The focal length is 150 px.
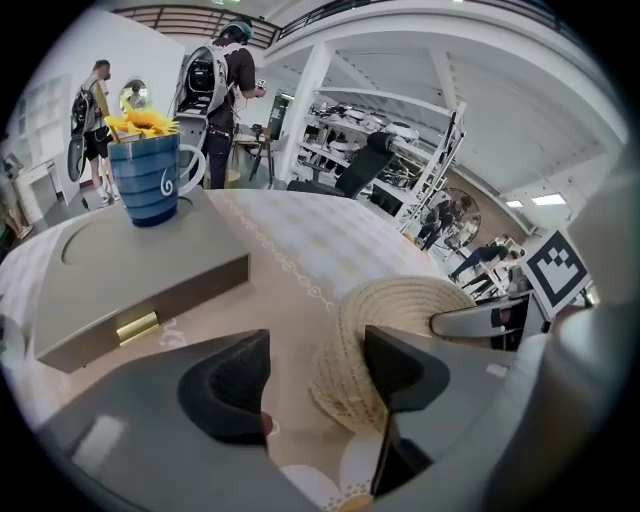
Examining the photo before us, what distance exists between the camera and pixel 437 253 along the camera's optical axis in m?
3.50

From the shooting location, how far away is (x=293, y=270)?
20.9cm

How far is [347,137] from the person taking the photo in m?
2.05

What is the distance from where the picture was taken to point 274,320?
151 millimetres

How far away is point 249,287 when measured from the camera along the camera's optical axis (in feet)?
0.55

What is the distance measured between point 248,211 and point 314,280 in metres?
0.19

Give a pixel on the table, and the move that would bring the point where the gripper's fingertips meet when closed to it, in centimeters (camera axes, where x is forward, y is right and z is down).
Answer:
(285,290), offset (7.2, -5.0, -0.9)

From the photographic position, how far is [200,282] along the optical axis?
112 millimetres

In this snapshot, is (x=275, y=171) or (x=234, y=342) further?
(x=275, y=171)

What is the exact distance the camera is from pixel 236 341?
0.07 meters

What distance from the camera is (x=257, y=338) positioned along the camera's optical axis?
0.07 metres

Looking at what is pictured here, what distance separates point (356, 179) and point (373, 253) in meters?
1.00

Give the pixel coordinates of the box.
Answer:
[130, 270]

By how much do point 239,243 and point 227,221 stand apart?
12.6 centimetres

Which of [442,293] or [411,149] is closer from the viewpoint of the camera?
[442,293]

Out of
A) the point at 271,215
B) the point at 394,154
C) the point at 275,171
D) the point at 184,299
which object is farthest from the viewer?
the point at 275,171

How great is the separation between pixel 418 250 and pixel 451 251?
4.60 meters

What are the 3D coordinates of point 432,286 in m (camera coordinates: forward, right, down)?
(0.161, 0.143, 0.040)

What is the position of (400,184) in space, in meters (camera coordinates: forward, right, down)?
(1.480, 0.911, -0.787)
